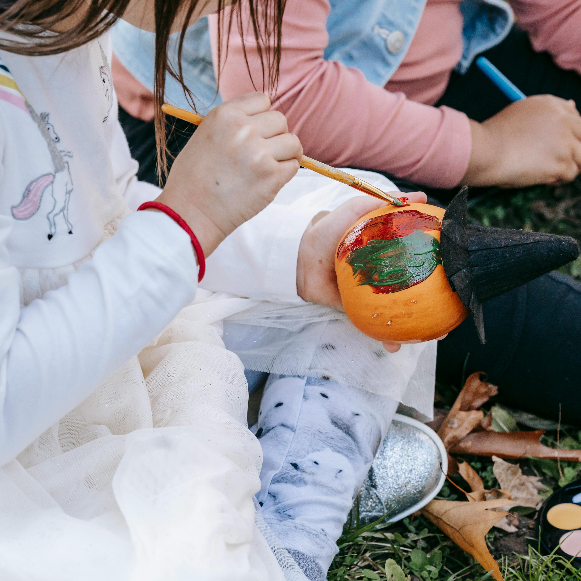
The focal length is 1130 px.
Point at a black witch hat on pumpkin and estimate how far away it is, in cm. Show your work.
Location: (494, 258)
Edges: (441, 256), (571, 260)
Apparent size = √((571 - 441)² + (260 - 256)²) = 130 px
Actual size ≈ 7.4 cm
Distance from the camera = focal length × actual size / apparent size = 1130 × 7.4 / 130 = 64.3 cm
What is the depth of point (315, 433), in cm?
67.3
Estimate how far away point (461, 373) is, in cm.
77.9
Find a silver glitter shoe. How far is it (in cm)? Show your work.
Location: (402, 473)
Edges: (365, 524), (428, 427)
Apparent size = √((428 - 365)² + (524 - 427)²) = 116 px
Actual size ≈ 7.2 cm
Distance from the camera = focal length × actual size / apparent size = 1130 × 7.2 / 116 = 70.1 cm
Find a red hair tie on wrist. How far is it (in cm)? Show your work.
Location: (185, 228)
Edges: (156, 202), (205, 272)
Apparent size = √((205 - 156)² + (272 - 202)²) = 85 px
Actual size ≈ 4.4 cm
Distance from the camera = focal length × actual size / apparent size = 1130 × 4.4 / 85 = 58.5 cm
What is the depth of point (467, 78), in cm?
97.4
